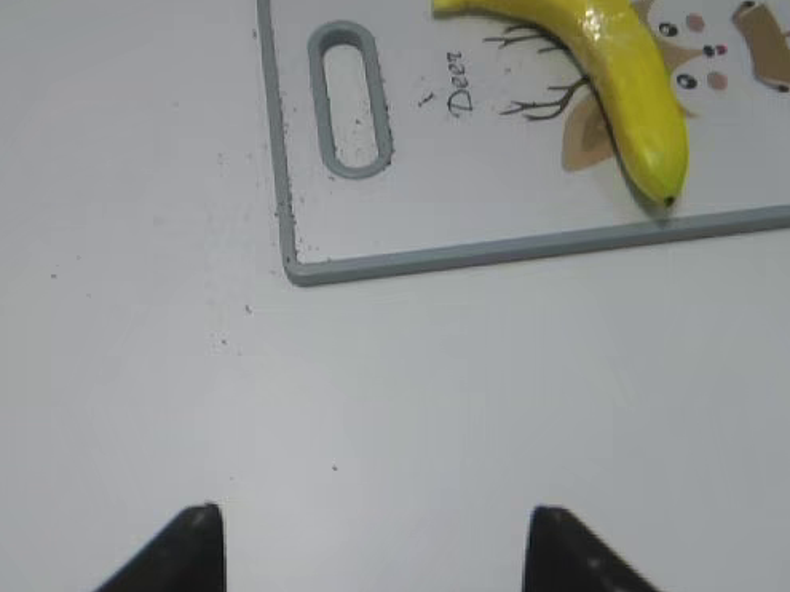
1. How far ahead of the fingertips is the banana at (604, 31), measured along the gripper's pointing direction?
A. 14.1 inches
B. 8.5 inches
A
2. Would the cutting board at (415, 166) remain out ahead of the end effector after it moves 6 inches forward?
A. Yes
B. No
A
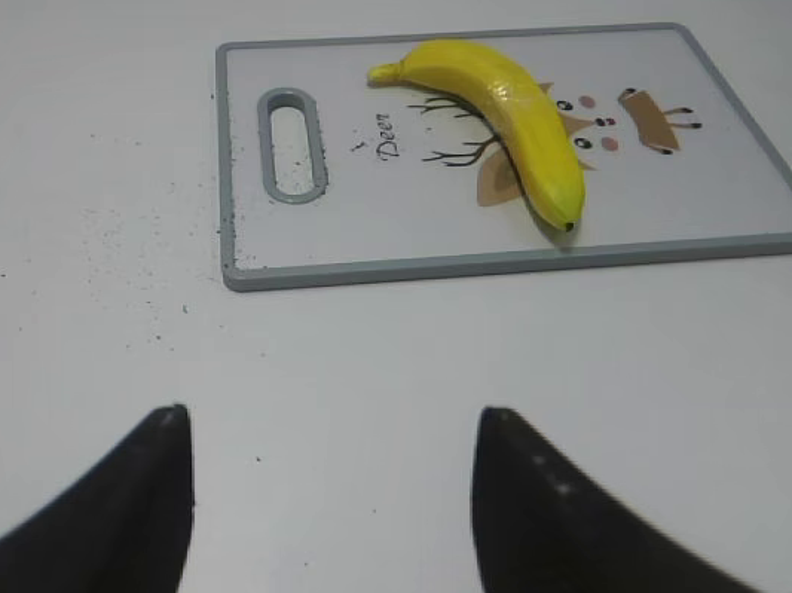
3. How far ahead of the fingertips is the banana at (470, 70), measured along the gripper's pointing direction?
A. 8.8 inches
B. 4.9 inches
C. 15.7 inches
C
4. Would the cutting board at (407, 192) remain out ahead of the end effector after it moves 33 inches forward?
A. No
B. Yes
A
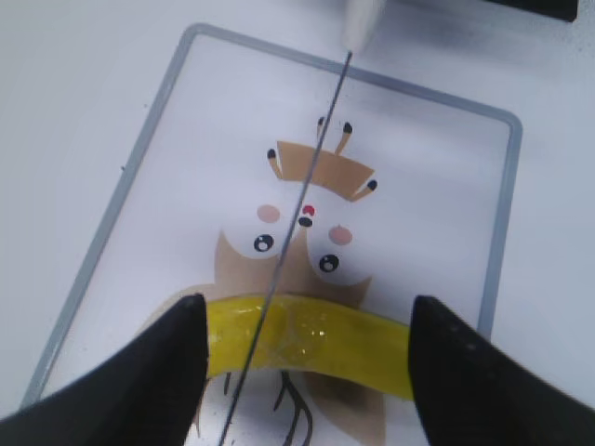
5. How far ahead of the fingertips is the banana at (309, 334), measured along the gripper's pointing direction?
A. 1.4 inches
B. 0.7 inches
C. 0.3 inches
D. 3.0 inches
D
